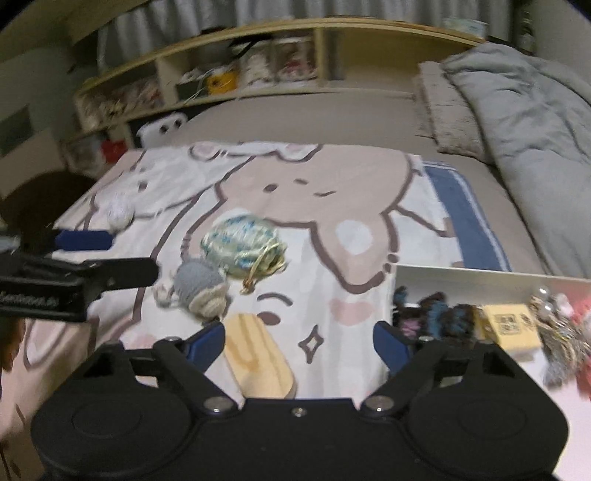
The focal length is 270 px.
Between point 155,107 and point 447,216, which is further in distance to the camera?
point 155,107

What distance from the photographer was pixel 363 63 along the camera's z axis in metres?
0.99

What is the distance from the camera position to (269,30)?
29.66 inches

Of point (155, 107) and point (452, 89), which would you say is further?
point (155, 107)

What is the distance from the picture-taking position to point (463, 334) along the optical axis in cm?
17.4

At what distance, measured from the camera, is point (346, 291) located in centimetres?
27.3

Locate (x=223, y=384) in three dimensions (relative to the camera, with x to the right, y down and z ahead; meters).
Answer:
(-0.068, 0.111, 0.211)

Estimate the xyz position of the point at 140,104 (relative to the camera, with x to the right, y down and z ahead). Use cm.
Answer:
(-85.6, -79.5, 109.7)

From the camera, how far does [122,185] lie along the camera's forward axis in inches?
18.70

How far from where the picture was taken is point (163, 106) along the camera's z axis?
103.2 centimetres

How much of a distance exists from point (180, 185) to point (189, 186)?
0.84 inches

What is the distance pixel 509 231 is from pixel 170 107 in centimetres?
132.4

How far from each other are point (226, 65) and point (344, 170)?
39.95 inches

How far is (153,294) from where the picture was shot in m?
0.28

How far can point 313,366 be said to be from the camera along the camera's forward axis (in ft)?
0.72

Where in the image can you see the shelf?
(332, 33)

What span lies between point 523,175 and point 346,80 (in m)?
0.96

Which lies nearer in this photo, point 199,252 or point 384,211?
point 199,252
